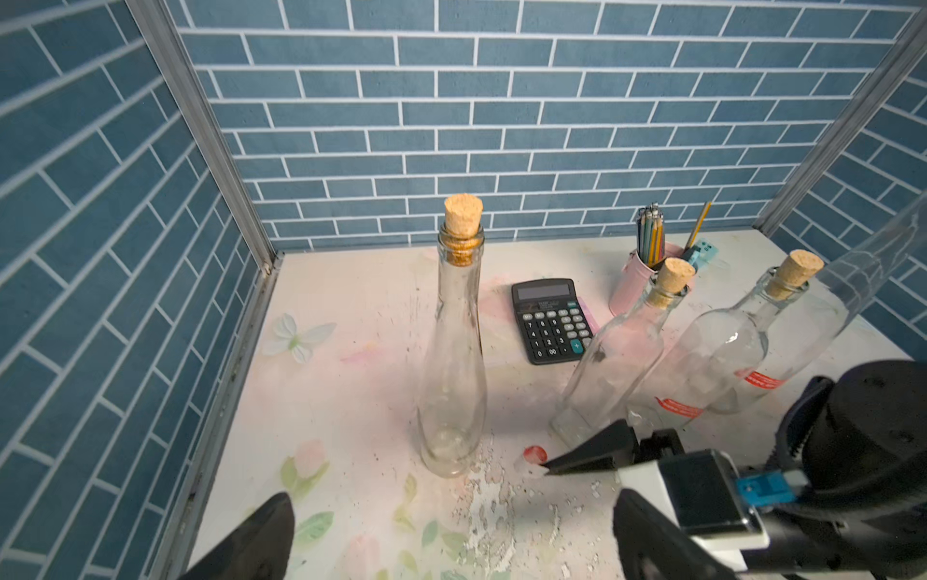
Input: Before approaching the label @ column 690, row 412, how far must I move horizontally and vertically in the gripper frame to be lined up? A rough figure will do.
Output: 28 cm to the right and 19 cm down.
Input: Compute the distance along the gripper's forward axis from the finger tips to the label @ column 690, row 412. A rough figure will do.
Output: Roughly 23 cm.
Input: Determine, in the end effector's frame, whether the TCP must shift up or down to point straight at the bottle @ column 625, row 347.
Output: Down.
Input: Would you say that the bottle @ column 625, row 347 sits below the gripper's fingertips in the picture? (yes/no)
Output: No.
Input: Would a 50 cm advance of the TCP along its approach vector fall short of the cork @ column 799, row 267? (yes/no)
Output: No.
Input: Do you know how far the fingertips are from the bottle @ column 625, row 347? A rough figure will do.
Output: Roughly 27 cm.
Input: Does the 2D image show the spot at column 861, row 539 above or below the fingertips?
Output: Below.
